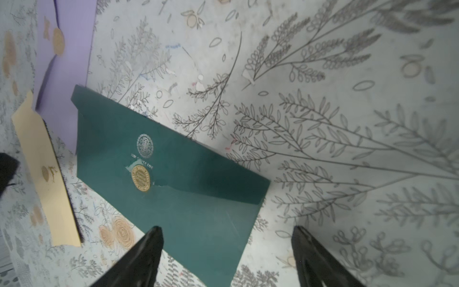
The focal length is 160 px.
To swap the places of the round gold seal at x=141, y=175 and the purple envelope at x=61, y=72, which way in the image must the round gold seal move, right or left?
left
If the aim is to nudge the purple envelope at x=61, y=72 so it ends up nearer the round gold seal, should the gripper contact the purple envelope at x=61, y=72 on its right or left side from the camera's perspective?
left
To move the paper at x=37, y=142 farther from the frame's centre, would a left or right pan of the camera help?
right
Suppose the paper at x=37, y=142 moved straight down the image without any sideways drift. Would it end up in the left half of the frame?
yes
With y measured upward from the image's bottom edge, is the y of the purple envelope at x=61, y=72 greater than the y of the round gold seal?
yes
